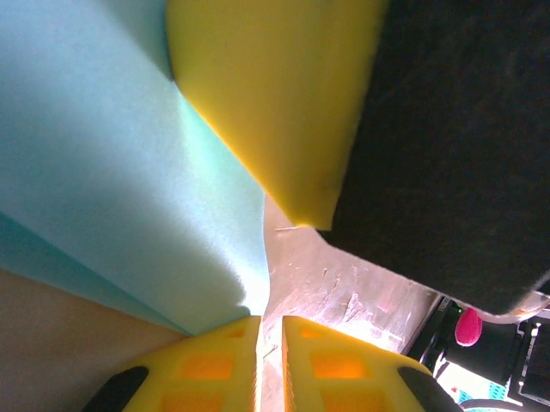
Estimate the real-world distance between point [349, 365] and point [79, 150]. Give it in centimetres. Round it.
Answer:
7
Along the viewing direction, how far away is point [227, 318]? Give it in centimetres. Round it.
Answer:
9
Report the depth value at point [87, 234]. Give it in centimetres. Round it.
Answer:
6
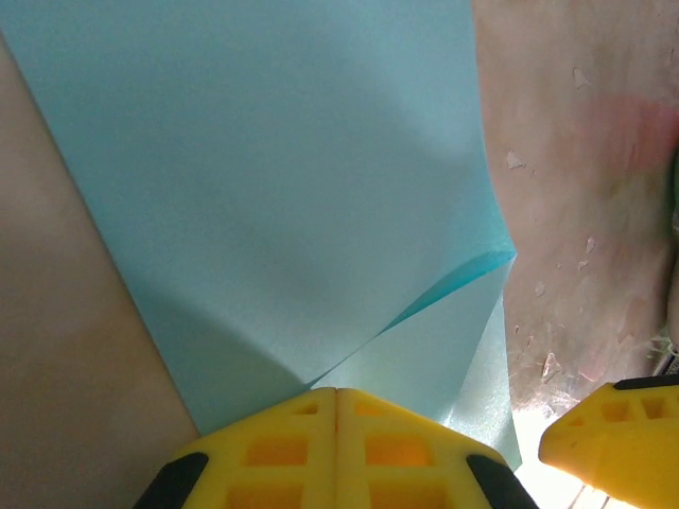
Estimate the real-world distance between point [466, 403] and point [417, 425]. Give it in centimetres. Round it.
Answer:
7
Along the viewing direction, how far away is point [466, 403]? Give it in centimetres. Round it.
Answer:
14
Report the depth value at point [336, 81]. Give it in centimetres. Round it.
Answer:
8
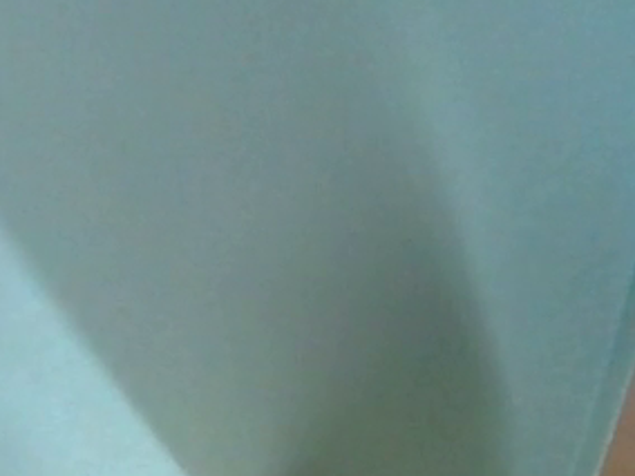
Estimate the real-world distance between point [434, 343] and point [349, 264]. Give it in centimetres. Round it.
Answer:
1
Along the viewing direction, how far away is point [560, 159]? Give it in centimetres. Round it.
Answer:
7
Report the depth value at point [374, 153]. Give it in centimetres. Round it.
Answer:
8
